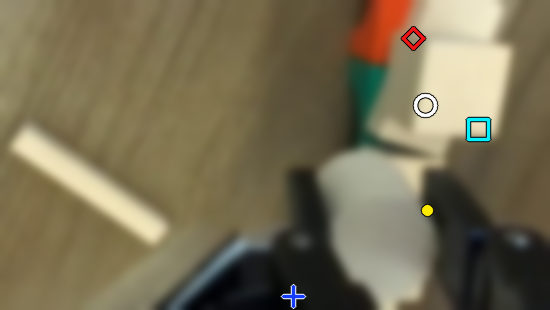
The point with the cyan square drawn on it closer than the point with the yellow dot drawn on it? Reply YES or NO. NO
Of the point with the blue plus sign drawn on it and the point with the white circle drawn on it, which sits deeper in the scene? the point with the white circle drawn on it
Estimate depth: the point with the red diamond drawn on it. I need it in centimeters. 21.5 cm
